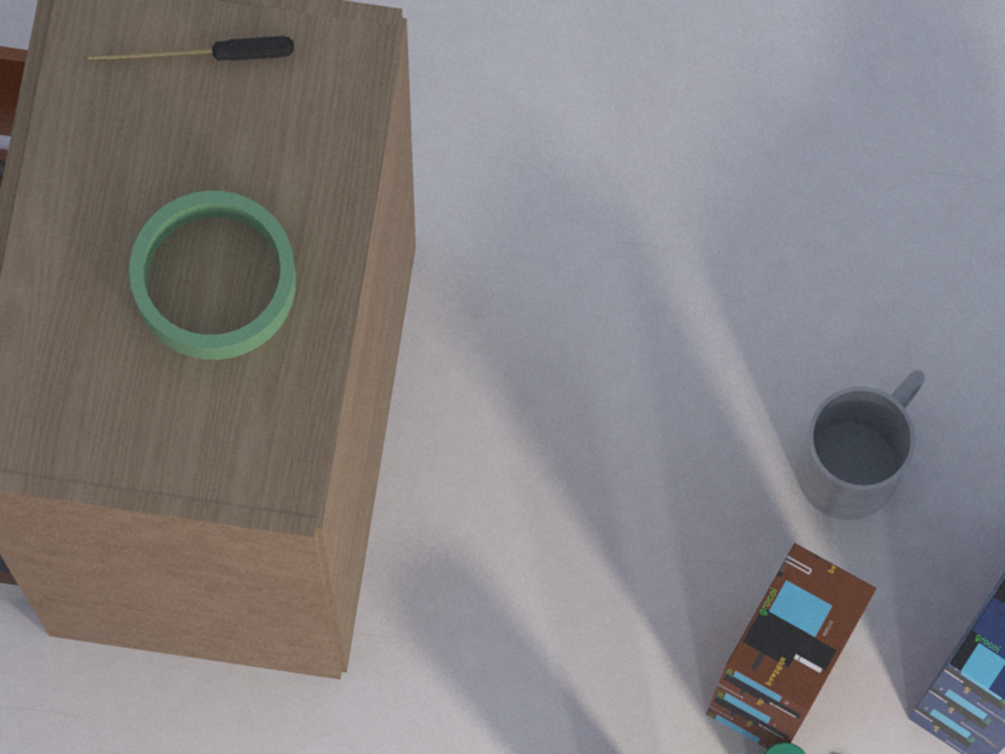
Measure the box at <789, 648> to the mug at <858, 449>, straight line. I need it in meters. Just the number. 0.26
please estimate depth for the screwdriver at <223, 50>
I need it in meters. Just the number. 1.96
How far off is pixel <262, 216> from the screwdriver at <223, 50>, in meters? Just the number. 0.11
